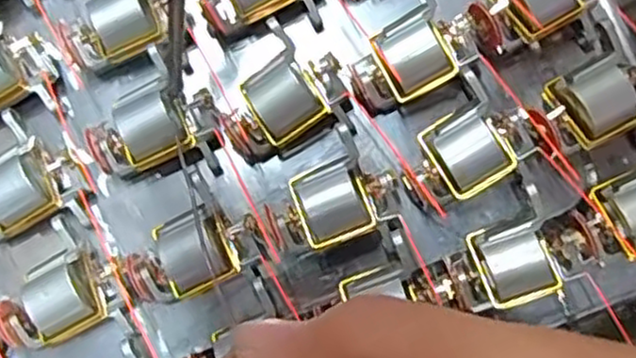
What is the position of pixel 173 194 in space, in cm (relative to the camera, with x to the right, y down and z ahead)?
(-3.7, 0.4, 18.2)

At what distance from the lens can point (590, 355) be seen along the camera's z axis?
0.317 feet

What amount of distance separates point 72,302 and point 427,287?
0.279ft

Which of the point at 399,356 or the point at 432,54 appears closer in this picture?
the point at 399,356

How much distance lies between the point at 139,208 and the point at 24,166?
1.19 inches

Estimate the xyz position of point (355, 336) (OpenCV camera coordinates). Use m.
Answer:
(0.006, 0.024, 0.111)

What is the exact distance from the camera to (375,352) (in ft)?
0.352

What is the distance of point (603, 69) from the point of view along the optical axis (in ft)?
0.568

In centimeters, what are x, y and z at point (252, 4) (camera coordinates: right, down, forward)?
(-1.6, -4.4, 18.0)

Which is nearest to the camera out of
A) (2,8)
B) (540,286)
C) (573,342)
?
(573,342)

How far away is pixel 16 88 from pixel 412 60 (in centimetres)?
10.1

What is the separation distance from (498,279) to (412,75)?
0.053 m

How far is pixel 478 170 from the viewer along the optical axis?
6.74 inches

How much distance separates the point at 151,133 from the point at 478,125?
79mm

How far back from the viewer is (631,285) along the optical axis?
0.587ft

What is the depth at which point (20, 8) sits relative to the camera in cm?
19.5

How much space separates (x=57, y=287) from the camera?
170 millimetres

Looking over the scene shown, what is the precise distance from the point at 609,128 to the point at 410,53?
51mm

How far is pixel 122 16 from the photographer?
178 mm

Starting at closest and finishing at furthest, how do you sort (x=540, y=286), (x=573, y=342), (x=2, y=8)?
(x=573, y=342) → (x=540, y=286) → (x=2, y=8)

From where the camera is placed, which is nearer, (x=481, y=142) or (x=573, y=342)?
(x=573, y=342)

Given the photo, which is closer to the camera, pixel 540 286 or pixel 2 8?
pixel 540 286

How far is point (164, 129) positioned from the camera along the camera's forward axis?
6.85 inches
